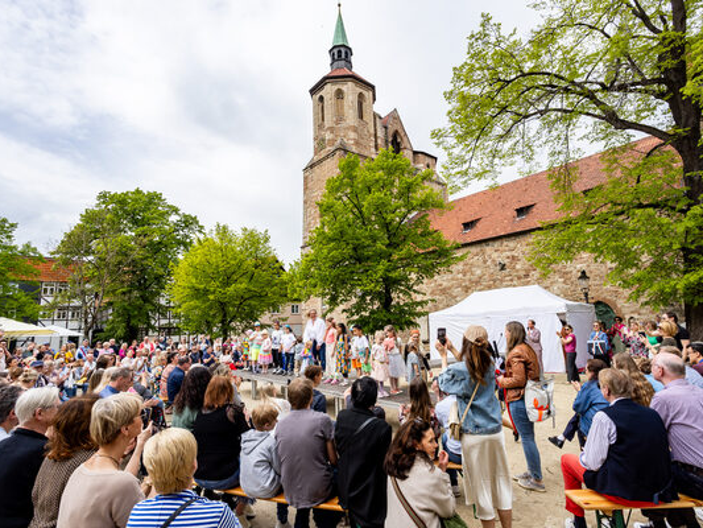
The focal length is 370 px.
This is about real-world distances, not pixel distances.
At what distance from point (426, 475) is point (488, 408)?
1213 mm

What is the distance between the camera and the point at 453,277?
21624mm

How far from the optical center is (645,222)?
336 inches

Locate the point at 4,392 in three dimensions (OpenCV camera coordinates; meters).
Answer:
(-2.75, 1.02, 2.98)

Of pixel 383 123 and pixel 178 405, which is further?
pixel 383 123

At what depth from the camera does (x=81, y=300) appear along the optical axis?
22897 mm

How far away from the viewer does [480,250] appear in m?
20.4

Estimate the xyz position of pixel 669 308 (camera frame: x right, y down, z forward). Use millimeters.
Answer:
(12557, 1737, 14159)

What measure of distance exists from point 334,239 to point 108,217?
18.2 meters

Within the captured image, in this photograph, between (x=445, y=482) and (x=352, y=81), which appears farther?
(x=352, y=81)

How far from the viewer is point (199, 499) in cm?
176

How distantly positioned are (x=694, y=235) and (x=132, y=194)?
3101 cm

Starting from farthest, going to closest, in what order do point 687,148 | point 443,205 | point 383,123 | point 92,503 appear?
point 383,123
point 443,205
point 687,148
point 92,503

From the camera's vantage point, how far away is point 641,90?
363 inches

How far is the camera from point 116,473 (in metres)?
1.98

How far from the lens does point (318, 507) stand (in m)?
3.10

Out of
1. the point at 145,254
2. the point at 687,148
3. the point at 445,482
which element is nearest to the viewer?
the point at 445,482

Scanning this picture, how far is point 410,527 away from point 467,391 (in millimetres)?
1339

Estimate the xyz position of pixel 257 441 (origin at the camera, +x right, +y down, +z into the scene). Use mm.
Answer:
(-853, 1622, 3376)

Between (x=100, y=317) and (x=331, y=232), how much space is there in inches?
1061

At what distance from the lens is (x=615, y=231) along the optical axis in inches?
369

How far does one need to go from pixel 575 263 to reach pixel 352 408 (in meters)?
17.6

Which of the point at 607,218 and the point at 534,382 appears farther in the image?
the point at 607,218
